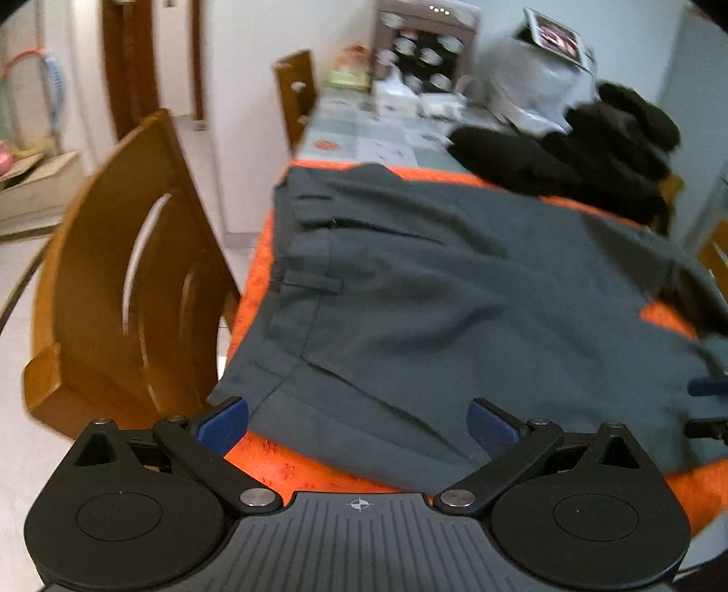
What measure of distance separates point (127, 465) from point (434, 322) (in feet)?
0.771

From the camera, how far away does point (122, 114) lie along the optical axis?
84.10 inches

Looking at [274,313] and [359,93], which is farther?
[359,93]

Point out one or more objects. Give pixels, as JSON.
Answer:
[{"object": "orange patterned tablecloth", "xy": [269, 255]}]

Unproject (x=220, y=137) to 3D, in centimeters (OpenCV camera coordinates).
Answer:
(-53.5, -69.1, 111.0)

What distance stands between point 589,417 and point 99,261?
1.405ft

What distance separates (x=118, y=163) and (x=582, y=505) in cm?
42.5

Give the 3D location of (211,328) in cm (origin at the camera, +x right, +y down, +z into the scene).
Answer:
(-22.3, 1.8, 48.3)

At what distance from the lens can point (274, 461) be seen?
0.208 m

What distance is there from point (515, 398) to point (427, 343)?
0.263 ft

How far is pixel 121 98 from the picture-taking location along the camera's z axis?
6.739 ft

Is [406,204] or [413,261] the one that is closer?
[413,261]

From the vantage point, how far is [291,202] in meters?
0.355

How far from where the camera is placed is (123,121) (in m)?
2.210

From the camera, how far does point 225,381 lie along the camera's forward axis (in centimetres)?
21.7

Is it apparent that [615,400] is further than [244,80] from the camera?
No

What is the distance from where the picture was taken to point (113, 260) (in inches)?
9.97

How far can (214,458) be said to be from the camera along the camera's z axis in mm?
72
